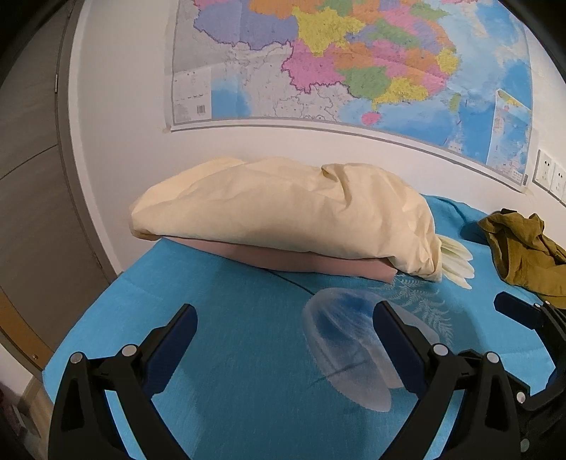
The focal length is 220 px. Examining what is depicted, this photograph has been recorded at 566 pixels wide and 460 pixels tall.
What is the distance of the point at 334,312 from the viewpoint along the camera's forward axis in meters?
0.214

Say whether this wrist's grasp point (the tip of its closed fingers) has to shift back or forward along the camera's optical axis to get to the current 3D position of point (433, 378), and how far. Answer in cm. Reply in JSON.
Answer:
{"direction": "back", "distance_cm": 8.0}

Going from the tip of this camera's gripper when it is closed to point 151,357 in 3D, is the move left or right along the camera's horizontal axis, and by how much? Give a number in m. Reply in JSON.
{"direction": "left", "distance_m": 0.047}

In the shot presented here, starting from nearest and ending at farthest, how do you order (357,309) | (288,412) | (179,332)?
(179,332), (288,412), (357,309)

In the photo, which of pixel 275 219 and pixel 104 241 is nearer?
pixel 275 219

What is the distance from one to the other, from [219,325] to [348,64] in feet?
1.561

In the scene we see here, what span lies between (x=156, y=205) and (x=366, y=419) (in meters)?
0.417

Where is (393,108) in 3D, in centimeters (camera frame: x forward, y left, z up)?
(32.9, -22.1, 26.1)

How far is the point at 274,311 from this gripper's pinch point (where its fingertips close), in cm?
9.4

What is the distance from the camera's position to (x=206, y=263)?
273mm

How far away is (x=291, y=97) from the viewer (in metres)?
0.384

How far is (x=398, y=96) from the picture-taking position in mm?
310

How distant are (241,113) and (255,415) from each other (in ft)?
1.752

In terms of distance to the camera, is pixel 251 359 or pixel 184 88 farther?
pixel 184 88

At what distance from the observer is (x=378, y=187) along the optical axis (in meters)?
0.273

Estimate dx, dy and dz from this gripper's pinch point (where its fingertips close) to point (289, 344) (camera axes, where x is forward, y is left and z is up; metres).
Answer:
(0.055, -0.008, -0.060)

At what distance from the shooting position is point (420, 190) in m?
0.405

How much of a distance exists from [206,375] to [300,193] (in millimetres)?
221

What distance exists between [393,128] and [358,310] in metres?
0.360

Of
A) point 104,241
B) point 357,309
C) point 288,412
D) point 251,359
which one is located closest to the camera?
point 288,412

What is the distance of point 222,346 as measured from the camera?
0.589 ft

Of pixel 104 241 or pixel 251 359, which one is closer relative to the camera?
pixel 251 359

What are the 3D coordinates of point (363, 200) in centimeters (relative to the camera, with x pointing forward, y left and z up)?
(25.3, -10.1, 5.1)

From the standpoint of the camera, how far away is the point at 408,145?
0.362 meters

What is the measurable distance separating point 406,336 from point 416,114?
0.435 meters

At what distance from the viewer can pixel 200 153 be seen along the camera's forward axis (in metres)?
0.534

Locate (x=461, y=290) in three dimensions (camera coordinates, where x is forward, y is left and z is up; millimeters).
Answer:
(219, -249, -68)
